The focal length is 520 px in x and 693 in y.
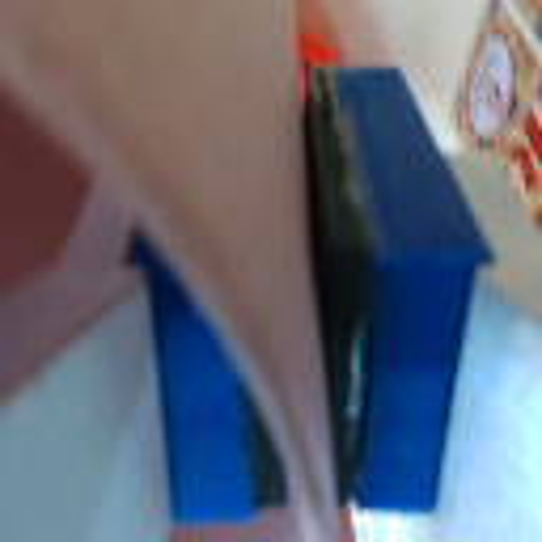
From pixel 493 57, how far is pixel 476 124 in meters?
0.026

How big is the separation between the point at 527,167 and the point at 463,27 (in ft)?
0.217

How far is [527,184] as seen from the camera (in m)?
0.228

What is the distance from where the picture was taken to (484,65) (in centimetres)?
25.7

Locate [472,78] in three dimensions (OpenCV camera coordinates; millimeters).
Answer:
(101, -72, 267)

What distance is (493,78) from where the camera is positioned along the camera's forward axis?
25.1 cm

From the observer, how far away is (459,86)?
0.277m

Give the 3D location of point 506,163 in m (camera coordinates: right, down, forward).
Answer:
(0.107, -0.037, 0.242)

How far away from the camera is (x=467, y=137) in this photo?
0.272m

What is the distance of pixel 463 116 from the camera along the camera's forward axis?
27.5 cm

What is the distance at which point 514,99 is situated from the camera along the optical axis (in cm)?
23.6

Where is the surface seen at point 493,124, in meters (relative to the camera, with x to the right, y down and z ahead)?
(0.105, -0.052, 0.251)

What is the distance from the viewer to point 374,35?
0.842 feet

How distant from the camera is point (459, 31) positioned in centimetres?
26.0
